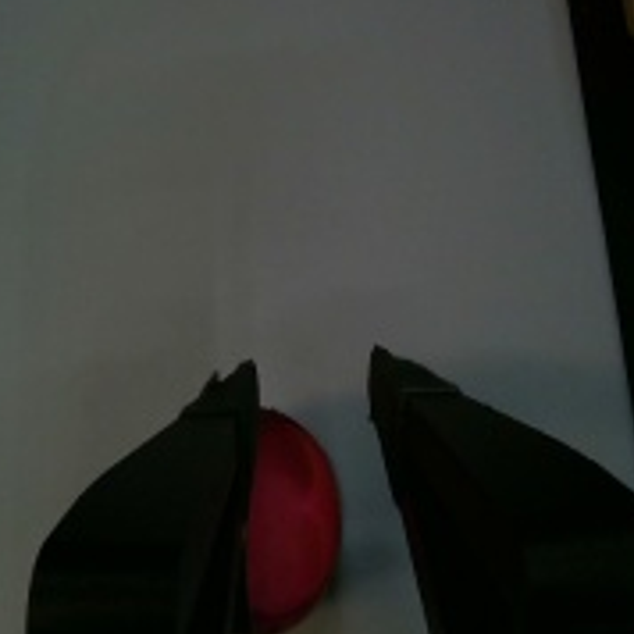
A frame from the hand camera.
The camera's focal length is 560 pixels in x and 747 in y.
Compute the depth of pixel (80,297) in camera coordinates.
Answer:
23.0cm.
how far away is pixel (361,233) from the camera in this shot
Answer:
22.6cm.
distance camera pixel (179,258)
Answer:
23.0cm.
how far between pixel (361,233) and pixel (80,297)
Answer:
12.0cm.
Is pixel (336,436) more distant from the camera than 40cm?
Answer:
Nope.
